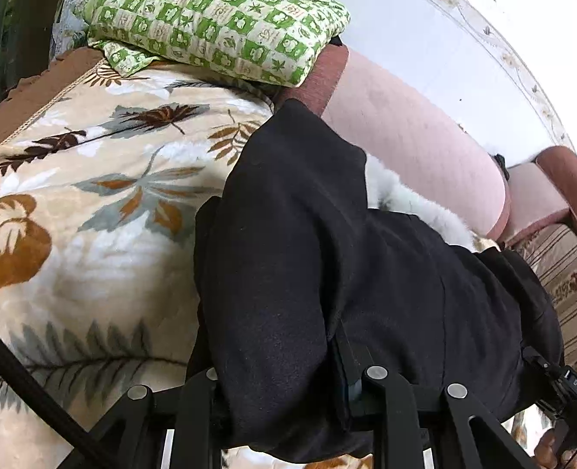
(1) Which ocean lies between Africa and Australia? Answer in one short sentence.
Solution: The Indian Ocean lies between Africa and Australia.
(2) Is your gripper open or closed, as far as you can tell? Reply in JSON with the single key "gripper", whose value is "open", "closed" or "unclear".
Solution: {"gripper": "unclear"}
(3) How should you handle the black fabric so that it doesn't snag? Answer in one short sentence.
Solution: Hold it gently but securely and lift it slowly, keeping its loose folds clear of the gripper's joints.
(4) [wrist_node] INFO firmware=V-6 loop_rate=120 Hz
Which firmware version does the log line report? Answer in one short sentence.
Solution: The log line reports firmware version V-6.
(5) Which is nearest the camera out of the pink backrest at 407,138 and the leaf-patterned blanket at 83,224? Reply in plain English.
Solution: The leaf-patterned blanket, I think.
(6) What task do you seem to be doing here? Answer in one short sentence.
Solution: I seem to be handling a black piece of fabric, perhaps to fold or move it, over a sofa.
